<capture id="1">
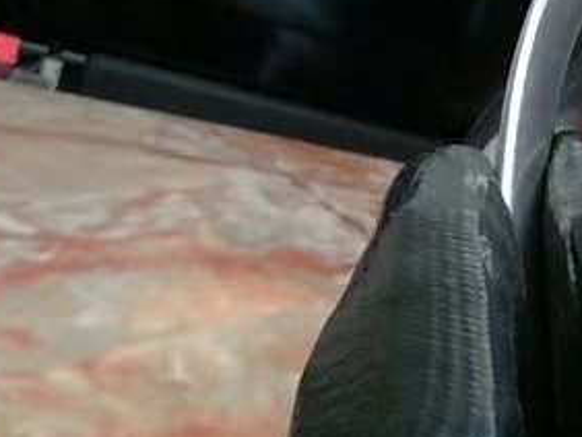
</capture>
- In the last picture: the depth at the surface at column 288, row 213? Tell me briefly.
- Its depth is about 0.830 metres.
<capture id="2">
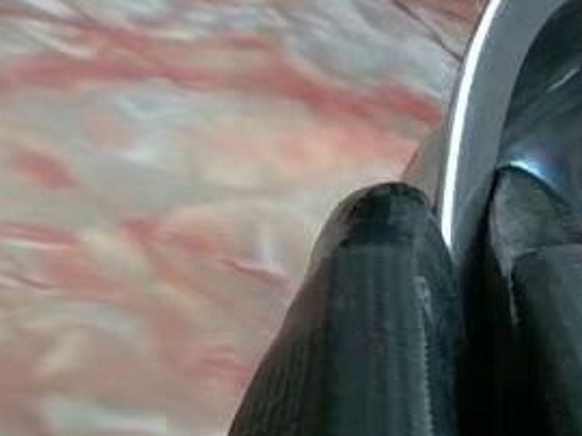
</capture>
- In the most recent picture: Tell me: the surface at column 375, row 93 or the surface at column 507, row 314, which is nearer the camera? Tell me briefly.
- Looks like the surface at column 507, row 314.
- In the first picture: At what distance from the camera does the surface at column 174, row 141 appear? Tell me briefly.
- It's 0.953 metres away.
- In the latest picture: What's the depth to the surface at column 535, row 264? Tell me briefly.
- Its depth is about 0.072 metres.
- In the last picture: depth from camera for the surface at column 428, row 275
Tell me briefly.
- It's roughly 0.072 metres from the lens.
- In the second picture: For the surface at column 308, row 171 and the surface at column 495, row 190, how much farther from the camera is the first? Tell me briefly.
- Looks like 0.331 metres.
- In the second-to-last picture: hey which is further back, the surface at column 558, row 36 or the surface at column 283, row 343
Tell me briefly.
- Farther: the surface at column 283, row 343
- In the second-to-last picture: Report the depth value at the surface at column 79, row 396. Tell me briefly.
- The camera is 0.495 metres from the surface at column 79, row 396.
